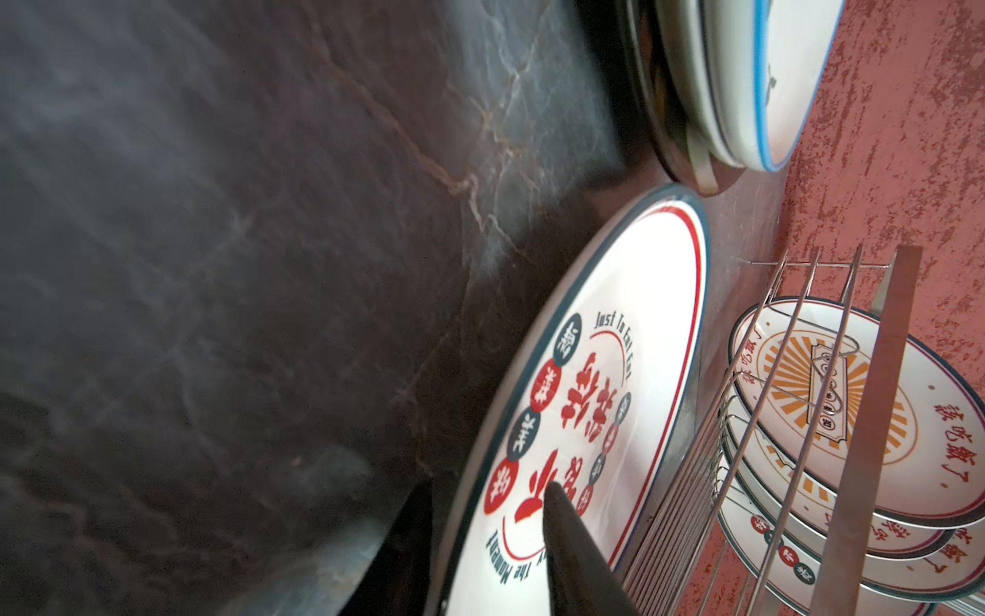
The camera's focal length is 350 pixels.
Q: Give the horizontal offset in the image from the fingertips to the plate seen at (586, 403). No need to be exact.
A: Right: 0.04 m.
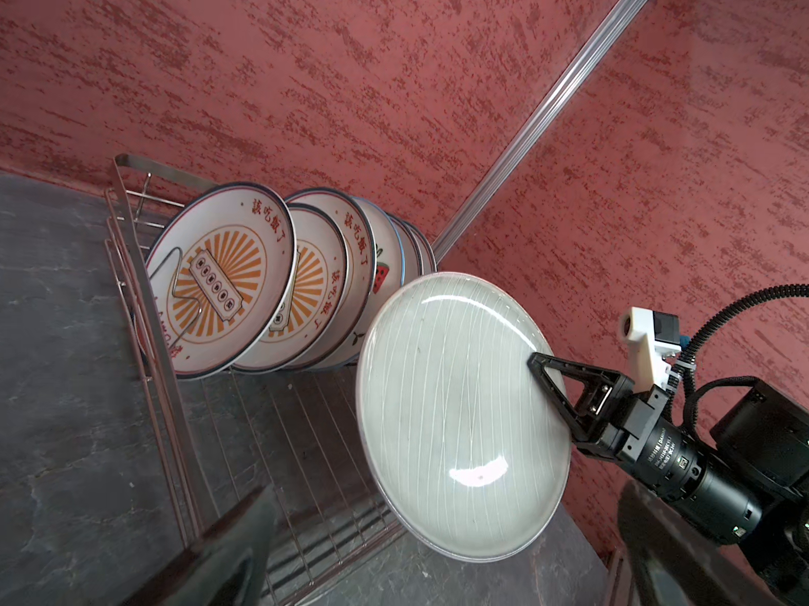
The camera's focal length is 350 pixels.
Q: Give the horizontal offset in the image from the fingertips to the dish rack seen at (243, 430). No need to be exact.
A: Left: 0.20 m.
